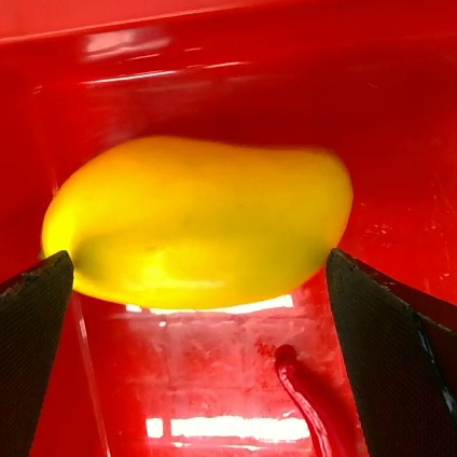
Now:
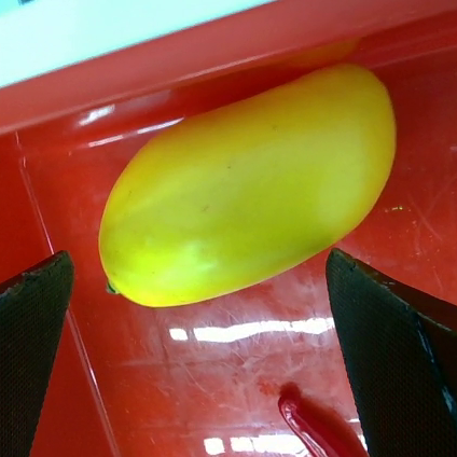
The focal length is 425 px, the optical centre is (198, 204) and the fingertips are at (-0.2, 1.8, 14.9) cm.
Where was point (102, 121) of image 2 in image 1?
[107, 57]
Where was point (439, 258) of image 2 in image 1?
[452, 233]
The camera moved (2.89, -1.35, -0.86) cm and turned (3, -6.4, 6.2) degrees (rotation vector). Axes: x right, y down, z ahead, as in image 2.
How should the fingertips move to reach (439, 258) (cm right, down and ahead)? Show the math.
Same point in image 1: (452, 233)
Lens distortion: small
Corrected for the turn = (452, 233) rotated by (-3, 6.4, -6.2) degrees = (525, 226)
Disparity in x = 525 − 439 = 86 px
Pixels from centre = 525 − 198 = 327 px
Depth = (focal length × move right − pixels from centre × move ahead) / disparity = (425 × 2.89 − 327 × (-0.86)) / 86 = (1228.25 − (-281.22)) / 86 = 1509.47 / 86 = 17.6 cm
Right of the camera ≈ 10.2 cm
Down from the camera ≈ 2.3 cm
From the fingertips = (right, down, depth) − fingertips = (10.2, 2.3, 17.6) − (-0.2, 1.8, 14.9) = (10.4, 0.5, 2.7) cm
Would closing now pinch that exact spot? no
